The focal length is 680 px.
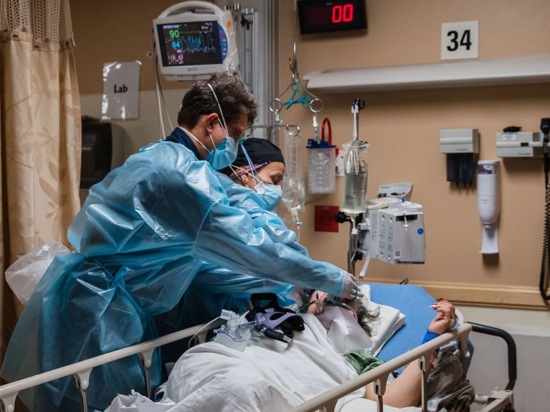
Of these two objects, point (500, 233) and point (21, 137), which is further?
point (500, 233)

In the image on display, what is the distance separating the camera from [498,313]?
10.2ft

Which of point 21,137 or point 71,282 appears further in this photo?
point 21,137

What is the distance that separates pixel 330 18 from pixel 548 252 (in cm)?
146

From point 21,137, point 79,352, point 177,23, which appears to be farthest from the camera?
point 177,23

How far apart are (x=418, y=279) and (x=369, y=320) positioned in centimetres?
113

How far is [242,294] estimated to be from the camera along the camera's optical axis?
2131mm

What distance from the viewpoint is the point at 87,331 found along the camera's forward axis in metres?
1.87

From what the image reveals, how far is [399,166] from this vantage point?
128 inches

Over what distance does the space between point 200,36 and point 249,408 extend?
1.94m

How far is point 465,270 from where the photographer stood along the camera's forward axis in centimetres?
317

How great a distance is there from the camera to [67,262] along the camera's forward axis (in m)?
1.89

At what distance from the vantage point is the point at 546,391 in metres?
3.00

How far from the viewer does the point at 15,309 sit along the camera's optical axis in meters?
2.31

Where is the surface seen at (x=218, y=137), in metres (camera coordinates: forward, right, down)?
(2.19, -0.18, -0.22)

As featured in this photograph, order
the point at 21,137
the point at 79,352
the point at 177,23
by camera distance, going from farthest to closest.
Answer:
the point at 177,23, the point at 21,137, the point at 79,352

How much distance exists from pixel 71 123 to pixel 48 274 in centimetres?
76

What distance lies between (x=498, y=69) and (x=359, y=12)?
69cm

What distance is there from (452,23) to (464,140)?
0.55 m

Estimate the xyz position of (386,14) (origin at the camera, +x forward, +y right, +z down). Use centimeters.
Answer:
(325, 52, -90)

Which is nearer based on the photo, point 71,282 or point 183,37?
point 71,282

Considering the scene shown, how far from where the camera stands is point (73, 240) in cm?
198

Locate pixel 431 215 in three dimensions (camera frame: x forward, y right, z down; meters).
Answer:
(3.21, 0.73, 0.05)
